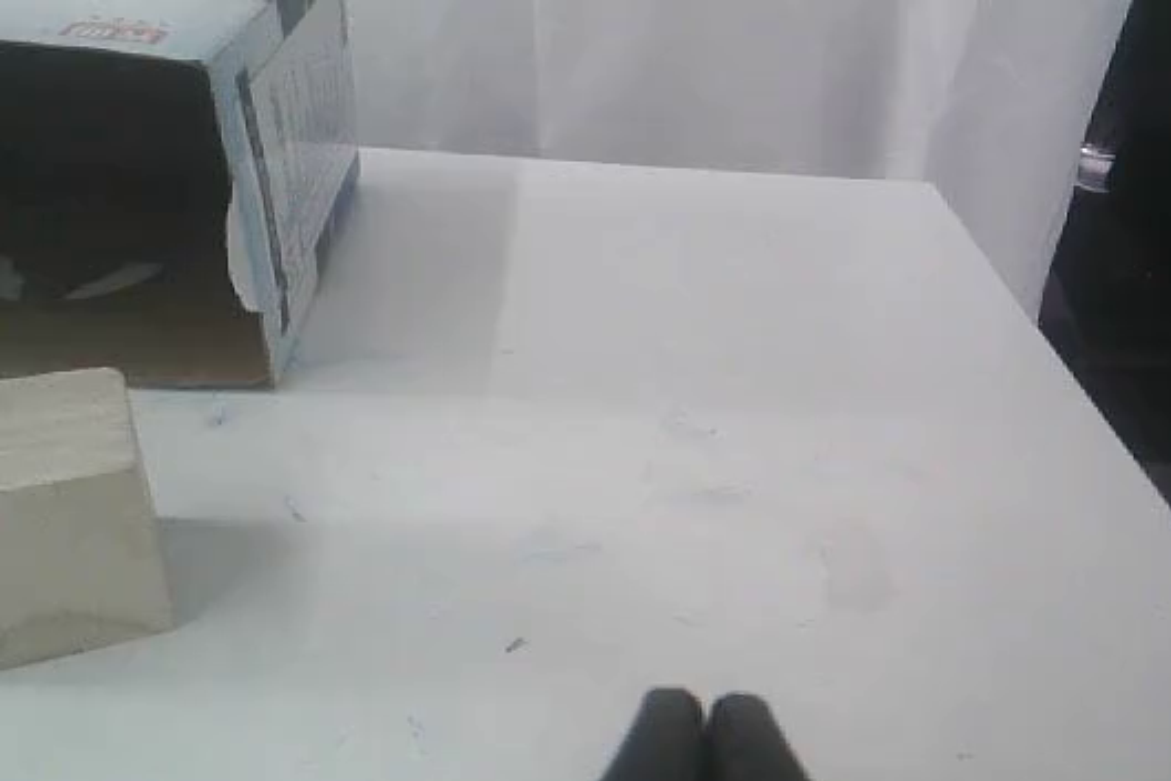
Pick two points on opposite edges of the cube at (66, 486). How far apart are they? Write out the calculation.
Actual size: about 8.5 cm
Endpoints: (51, 372), (88, 649)
Size in the image = sqrt((88 - 51)^2 + (649 - 372)^2) = 279 px
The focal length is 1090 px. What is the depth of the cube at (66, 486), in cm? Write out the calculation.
Distance from the camera = focal length * actual size / size in the image = 1090 * 8.5 / 279 = 33.2 cm
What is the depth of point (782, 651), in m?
0.358
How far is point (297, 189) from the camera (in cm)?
48.0
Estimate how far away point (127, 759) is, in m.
0.300
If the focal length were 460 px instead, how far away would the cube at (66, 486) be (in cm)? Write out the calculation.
Distance from the camera = focal length * actual size / size in the image = 460 * 8.5 / 279 = 14.0 cm
